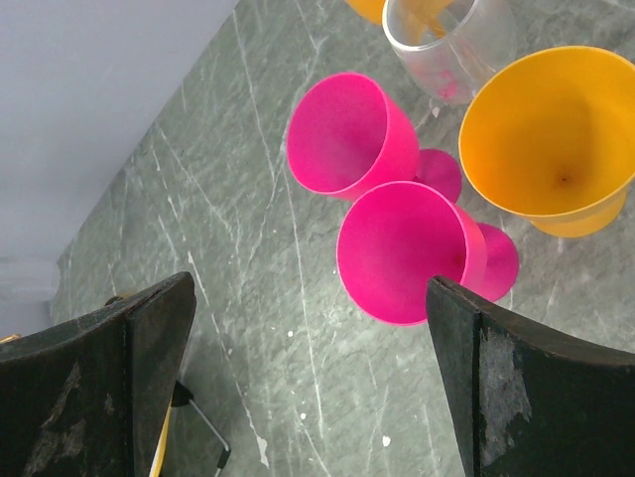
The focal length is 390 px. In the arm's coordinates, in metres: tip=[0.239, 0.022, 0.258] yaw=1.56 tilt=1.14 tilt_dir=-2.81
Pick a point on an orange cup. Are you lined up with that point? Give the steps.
Orange cup: at (548, 134)
Going straight down, the gripper lands at: (486, 286)
Error right in the image ≈ 0.067 m
Error up in the image ≈ 0.093 m
Image right, in the arm's axes = (cos(yaw), sin(yaw)) = (cos(1.56), sin(1.56)) = (0.011, 1.000)
Image up, in the arm's axes = (-sin(yaw), cos(yaw)) = (-1.000, 0.011)
Move = error right × image right + error up × image up = 0.067 × (0.011, 1.000) + 0.093 × (-1.000, 0.011) = (-0.092, 0.068) m
Target = tip + move = (0.239, 0.022) + (-0.092, 0.068) = (0.147, 0.090) m
Length of the move = √((-0.092)² + 0.068²) = 0.114 m
Lined up (within 0.02 m)? 0.114 ≥ 0.02, so no
